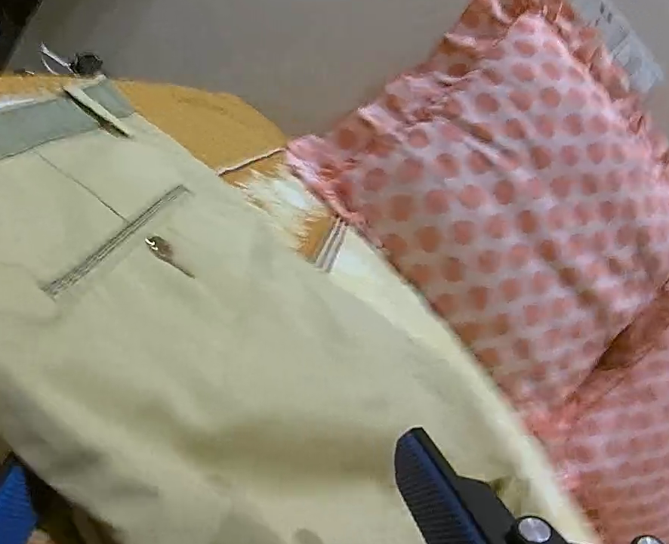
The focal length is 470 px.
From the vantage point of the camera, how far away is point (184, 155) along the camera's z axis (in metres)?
0.26

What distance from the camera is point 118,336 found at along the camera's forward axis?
12.0 cm

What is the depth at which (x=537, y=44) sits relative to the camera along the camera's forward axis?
1.697 feet

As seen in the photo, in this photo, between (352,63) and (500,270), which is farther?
(352,63)

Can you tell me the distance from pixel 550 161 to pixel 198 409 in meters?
0.53

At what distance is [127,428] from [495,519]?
0.09 metres

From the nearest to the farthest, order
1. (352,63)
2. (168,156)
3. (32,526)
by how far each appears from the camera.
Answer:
(32,526)
(168,156)
(352,63)

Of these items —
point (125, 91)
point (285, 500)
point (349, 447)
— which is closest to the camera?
point (285, 500)

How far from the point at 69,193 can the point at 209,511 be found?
0.13 meters

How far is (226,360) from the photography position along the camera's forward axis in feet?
0.49

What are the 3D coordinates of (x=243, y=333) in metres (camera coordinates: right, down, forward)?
(-0.033, 0.023, 0.168)

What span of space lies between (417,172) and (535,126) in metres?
0.17

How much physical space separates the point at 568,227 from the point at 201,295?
0.50m

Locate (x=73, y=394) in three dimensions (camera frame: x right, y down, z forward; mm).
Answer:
(-59, 28, 92)

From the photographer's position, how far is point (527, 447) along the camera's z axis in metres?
0.47

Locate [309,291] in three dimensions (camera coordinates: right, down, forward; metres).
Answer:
(-0.012, 0.010, 0.238)

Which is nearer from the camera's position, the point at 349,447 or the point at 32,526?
the point at 32,526

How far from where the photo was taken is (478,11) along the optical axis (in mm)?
551

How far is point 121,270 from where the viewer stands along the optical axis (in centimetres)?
14.5

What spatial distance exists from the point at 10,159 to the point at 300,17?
556mm

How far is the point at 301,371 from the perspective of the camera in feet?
0.58

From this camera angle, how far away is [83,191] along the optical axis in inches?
6.32

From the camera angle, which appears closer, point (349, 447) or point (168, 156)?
point (349, 447)
